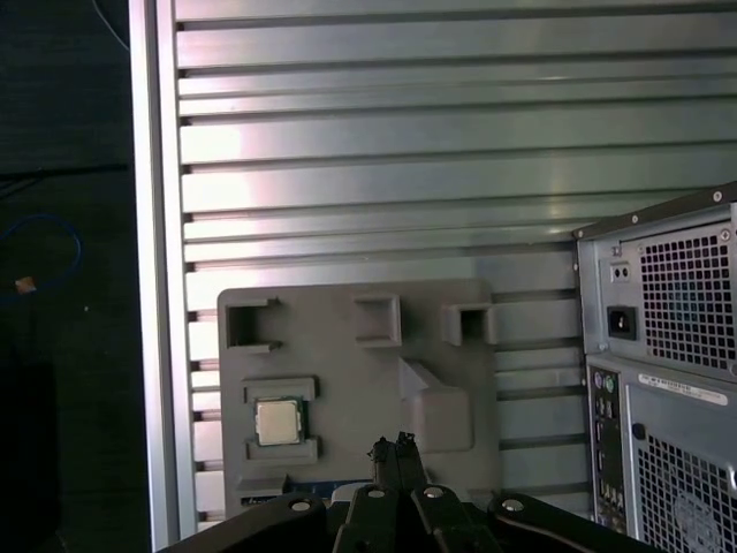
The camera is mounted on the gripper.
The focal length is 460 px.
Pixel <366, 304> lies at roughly 36.3 centimetres from the camera.
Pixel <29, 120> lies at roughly 122.1 centimetres from the camera.
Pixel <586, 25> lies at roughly 38.4 centimetres from the camera.
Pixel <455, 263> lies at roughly 37.4 centimetres from the camera.
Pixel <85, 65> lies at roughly 123.1 centimetres from the camera.
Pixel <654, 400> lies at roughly 28.3 centimetres from the camera.
